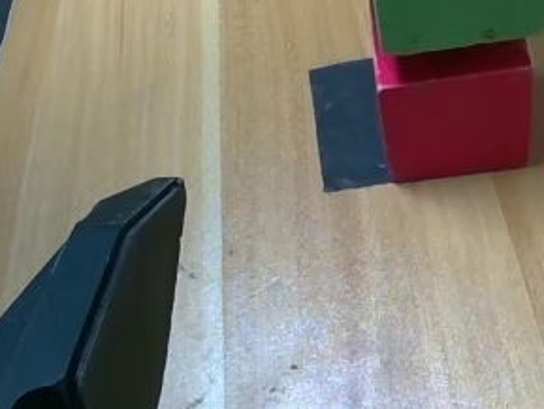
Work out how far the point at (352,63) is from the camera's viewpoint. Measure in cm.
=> 25.2 centimetres.
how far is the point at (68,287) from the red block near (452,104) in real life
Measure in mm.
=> roughly 130 millimetres
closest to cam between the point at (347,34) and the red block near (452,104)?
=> Looks like the red block near (452,104).
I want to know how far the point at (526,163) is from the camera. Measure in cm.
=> I'd estimate 20.8 centimetres.
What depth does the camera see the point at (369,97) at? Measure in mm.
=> Roughly 240 millimetres from the viewpoint.
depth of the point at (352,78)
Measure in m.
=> Estimated at 0.247 metres.
